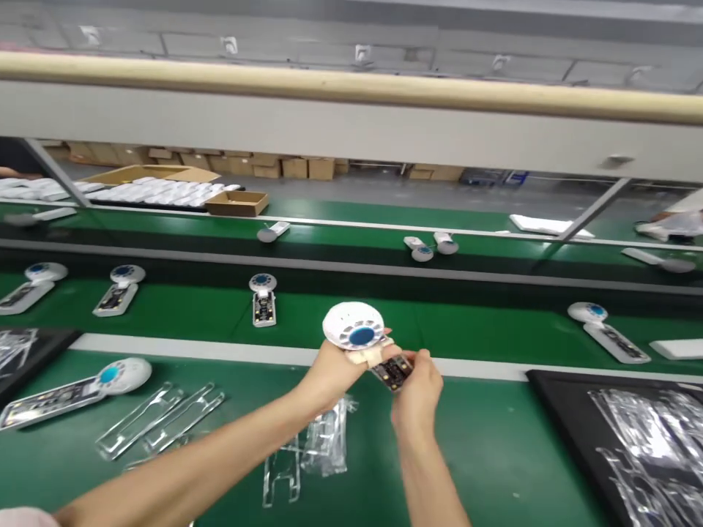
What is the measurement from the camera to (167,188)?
109.1 centimetres

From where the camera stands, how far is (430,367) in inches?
11.54

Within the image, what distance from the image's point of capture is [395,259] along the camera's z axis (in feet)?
2.825

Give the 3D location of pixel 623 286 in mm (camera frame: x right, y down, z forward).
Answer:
(700, 77, 621)

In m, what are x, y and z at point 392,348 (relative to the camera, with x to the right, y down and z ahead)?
(0.043, 0.120, 0.247)

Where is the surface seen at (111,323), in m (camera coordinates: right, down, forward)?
(-0.531, 0.177, 0.483)

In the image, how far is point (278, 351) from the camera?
1.640 feet

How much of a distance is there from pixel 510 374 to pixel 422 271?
31.8cm

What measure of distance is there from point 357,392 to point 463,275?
0.441 meters

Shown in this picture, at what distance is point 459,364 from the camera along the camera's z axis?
18.62 inches

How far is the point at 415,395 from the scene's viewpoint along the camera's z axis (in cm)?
26.3

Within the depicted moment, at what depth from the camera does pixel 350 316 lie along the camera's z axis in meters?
0.230

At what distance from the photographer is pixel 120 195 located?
95.0cm

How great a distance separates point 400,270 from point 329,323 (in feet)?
1.336

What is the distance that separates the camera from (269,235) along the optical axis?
2.569 ft

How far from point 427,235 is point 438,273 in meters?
0.351
